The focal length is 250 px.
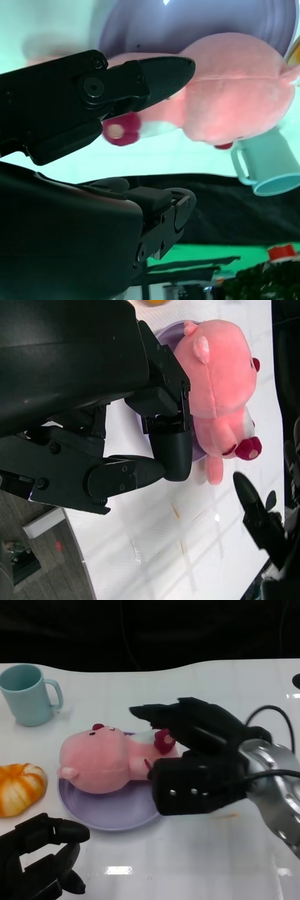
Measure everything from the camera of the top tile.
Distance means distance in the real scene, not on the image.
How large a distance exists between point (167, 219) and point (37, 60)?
0.729 feet

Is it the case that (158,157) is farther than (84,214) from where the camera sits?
Yes

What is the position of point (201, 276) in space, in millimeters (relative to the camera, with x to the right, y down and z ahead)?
(235, 577, 1112)

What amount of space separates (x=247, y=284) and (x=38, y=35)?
326.3 cm

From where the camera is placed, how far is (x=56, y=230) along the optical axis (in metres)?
0.060

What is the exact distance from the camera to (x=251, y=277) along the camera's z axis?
9.182 feet

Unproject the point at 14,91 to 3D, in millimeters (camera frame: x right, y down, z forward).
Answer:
(-39, -17, 71)

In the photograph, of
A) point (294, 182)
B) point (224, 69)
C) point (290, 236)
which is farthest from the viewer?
point (290, 236)

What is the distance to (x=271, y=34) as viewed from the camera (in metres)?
0.257

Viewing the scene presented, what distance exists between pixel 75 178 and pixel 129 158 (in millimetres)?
117

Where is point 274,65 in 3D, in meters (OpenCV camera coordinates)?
(0.101, -0.069, 0.199)

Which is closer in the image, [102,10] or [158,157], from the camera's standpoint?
[102,10]

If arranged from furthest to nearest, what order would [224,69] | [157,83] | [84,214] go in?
[224,69] > [157,83] > [84,214]

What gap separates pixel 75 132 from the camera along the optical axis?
8.4cm

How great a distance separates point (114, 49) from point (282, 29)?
6.75 inches

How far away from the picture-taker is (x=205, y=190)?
813mm

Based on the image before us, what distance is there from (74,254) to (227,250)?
849 millimetres

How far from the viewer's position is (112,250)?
75mm

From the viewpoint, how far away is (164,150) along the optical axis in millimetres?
449

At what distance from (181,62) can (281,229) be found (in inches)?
33.96

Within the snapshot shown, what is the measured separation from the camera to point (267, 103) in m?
0.204

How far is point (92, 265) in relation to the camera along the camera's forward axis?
0.070 metres

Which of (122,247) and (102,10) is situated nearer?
(122,247)
